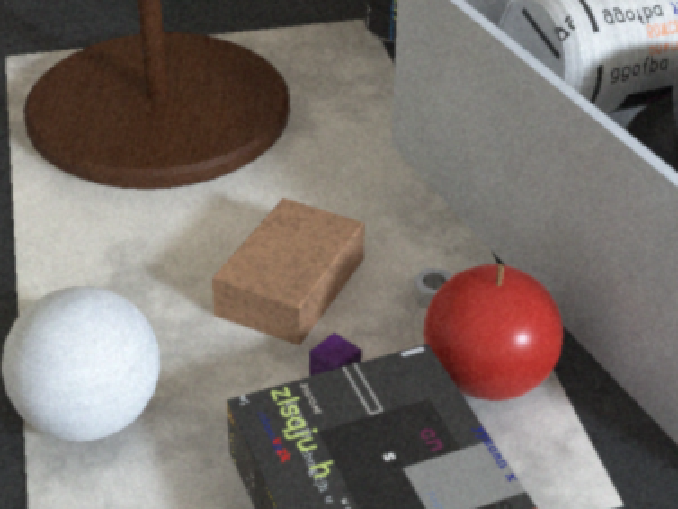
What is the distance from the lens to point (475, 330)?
1.732 ft

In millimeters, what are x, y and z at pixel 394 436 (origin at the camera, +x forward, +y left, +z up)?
(500, -23, -74)

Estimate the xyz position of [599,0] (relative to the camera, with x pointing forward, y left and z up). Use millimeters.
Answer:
(622, -133, 129)

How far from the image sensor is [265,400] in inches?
20.27

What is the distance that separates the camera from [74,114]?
0.72m

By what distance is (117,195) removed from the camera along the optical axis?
0.68 metres

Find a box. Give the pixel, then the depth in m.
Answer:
[288,270], 0.593 m

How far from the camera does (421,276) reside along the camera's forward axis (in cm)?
61.5

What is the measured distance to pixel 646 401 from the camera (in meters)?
0.56

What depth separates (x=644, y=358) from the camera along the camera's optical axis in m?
0.55

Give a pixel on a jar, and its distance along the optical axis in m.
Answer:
[621, 29], 0.620 m

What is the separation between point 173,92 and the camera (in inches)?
29.02
